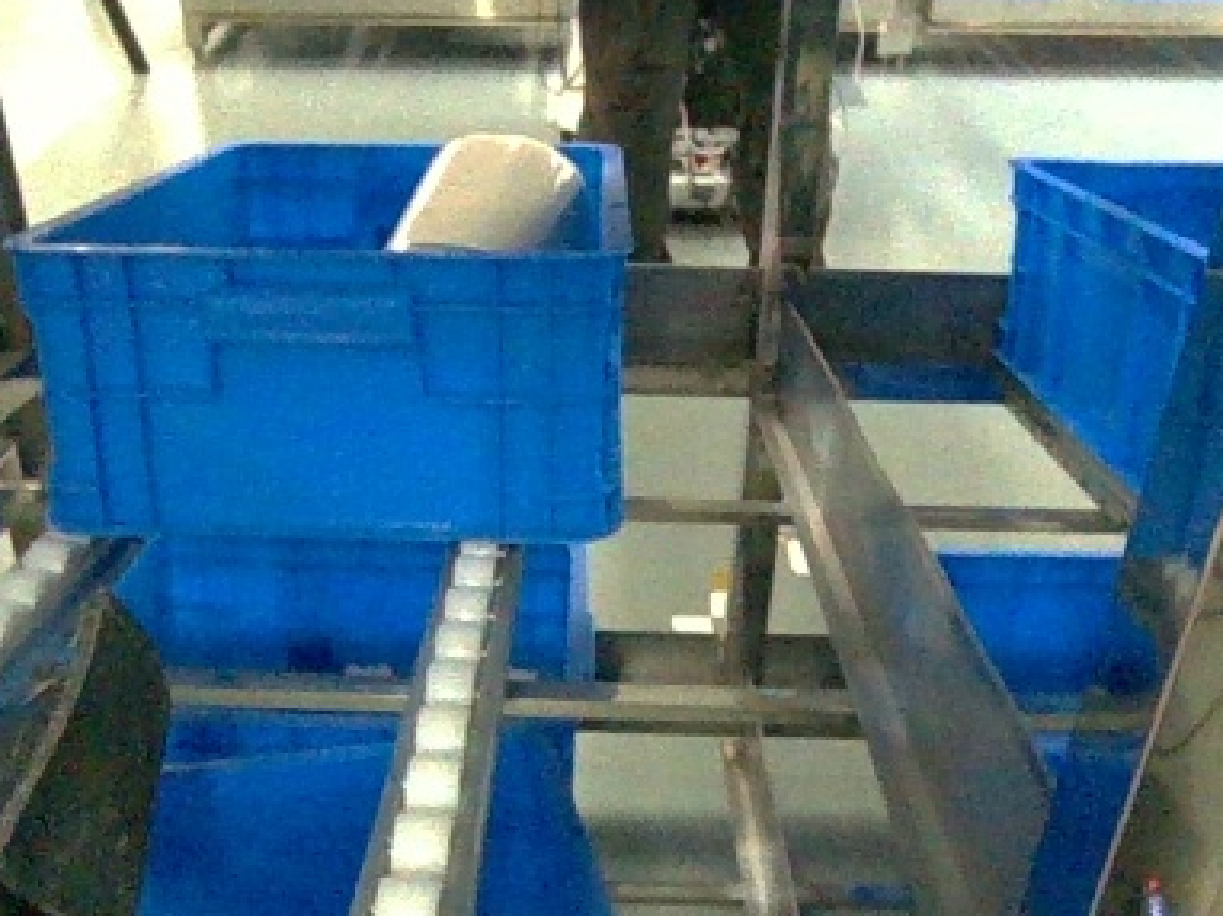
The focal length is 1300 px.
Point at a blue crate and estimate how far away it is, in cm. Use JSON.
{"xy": [260, 369], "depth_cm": 65.9}
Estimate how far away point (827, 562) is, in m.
0.774
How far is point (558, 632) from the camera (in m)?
1.153
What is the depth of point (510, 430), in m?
0.673
